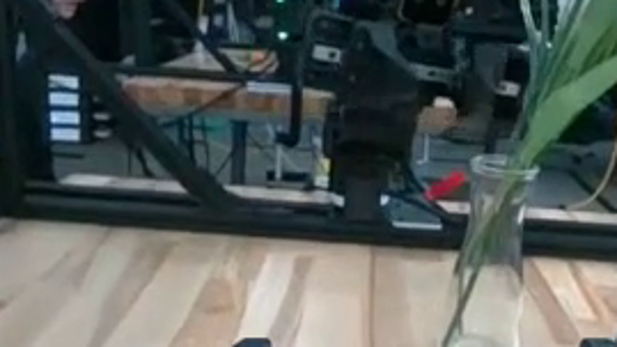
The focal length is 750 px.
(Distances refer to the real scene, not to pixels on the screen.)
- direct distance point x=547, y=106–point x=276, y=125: 133.4 cm.
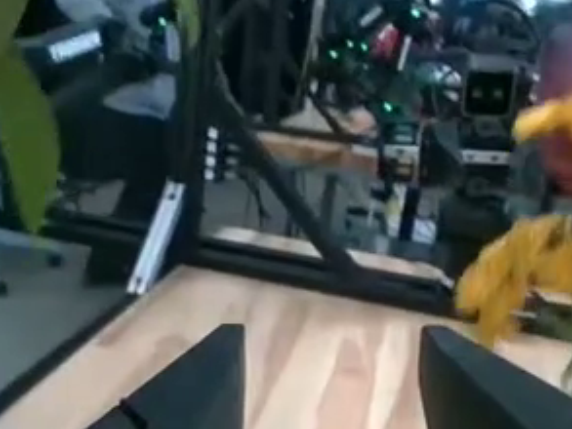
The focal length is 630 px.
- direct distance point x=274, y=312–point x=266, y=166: 19.3 cm.
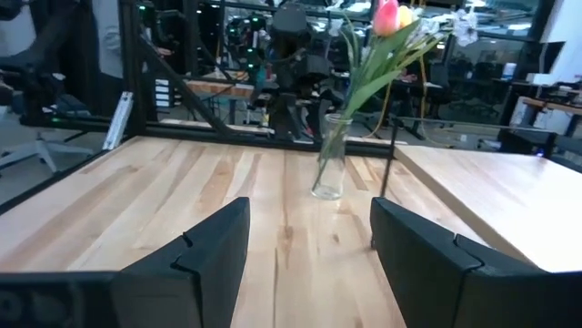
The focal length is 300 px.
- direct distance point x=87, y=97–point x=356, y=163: 344.9 cm.
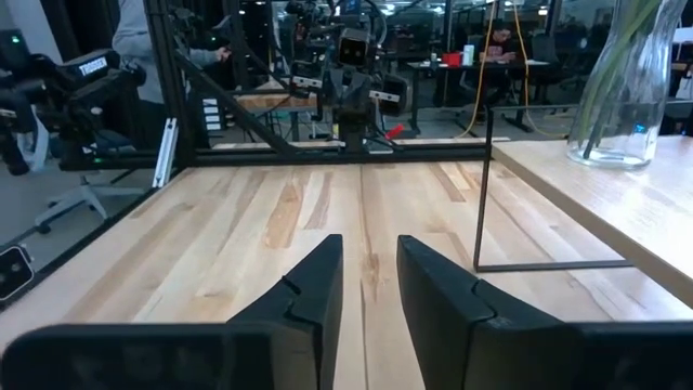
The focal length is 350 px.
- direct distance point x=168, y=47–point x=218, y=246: 44.4 cm.
